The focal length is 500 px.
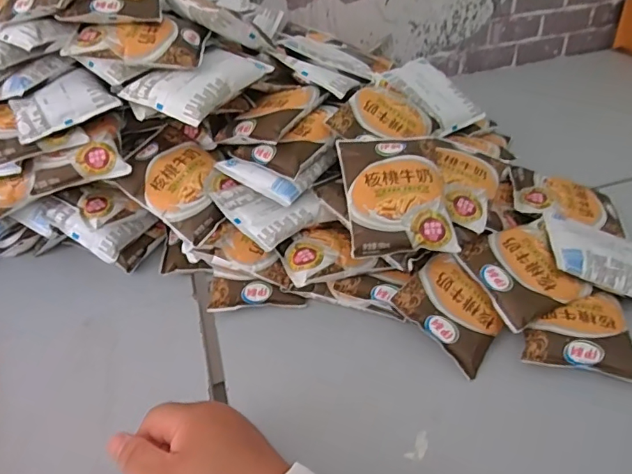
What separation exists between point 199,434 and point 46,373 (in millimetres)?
227

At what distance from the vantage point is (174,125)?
0.559 m

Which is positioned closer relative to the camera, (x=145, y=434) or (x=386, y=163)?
(x=145, y=434)

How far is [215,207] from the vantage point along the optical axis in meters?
0.508

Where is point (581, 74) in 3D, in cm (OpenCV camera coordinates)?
(50.1, -30.7, 94.4)

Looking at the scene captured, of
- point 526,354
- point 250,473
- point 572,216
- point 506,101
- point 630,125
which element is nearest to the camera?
point 250,473

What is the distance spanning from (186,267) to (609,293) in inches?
16.84

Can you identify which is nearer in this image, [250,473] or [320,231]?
[250,473]

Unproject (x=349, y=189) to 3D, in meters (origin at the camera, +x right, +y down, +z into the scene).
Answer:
(0.032, -0.045, 0.475)

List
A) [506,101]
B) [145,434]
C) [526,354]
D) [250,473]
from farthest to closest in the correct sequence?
1. [506,101]
2. [526,354]
3. [145,434]
4. [250,473]

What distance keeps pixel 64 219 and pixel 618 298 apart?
570 mm

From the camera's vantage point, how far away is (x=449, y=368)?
445mm

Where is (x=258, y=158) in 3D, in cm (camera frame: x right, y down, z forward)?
(-6.0, -8.2, 51.9)

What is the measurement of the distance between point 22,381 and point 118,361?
0.083 meters

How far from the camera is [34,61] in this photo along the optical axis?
1.701 ft

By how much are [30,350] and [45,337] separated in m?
0.018

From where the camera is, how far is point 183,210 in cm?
50.0

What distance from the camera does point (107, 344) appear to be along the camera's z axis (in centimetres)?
49.3

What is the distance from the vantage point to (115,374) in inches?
18.37

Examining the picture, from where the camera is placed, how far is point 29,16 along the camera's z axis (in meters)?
0.492

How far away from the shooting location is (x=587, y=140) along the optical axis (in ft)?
2.553

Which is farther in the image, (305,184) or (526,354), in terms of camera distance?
(305,184)

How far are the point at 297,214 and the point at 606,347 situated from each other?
0.969 feet
